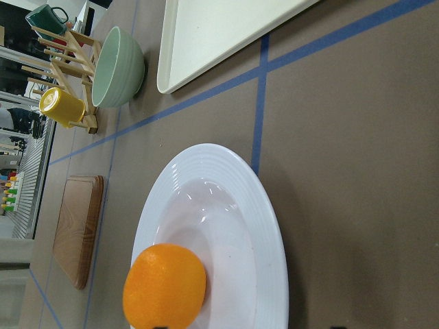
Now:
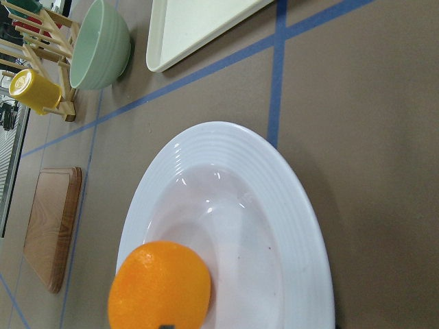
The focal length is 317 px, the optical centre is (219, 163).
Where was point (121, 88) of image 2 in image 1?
[136, 105]
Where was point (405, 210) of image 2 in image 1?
[349, 219]
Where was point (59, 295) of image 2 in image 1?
[84, 291]
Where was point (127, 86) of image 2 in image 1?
[142, 104]
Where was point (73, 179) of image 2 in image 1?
[96, 187]
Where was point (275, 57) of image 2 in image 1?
[259, 86]
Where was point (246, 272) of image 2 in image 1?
[234, 269]
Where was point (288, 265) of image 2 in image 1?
[258, 262]
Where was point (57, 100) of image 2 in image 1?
[81, 114]
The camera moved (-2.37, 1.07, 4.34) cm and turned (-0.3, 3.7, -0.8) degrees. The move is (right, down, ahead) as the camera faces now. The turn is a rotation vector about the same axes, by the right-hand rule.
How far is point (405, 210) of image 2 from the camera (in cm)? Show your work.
In image 1: (349, 219)
Lens distortion: small
Without the rotation = (349, 219) rotated by (0.3, -3.7, 0.8) degrees = (325, 218)
Shift in x = 325 - 405 = -80 px
Pixels from centre = 325 - 219 = 106 px
Depth = (focal length · move right - pixels from centre · move ahead) / shift = (317 · (-2.37) - 106 · 4.34) / (-80) = (-751.29 - 460.04) / (-80) = -1211.33 / (-80) = 15.1 cm
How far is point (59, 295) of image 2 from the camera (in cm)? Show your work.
In image 1: (84, 291)
Lens distortion: small
Without the rotation = (84, 291) rotated by (0.3, -3.7, 0.8) degrees = (58, 291)
Shift in y = 291 - 295 = -4 px, too small to triangulate
Depth ≈ 52.4 cm
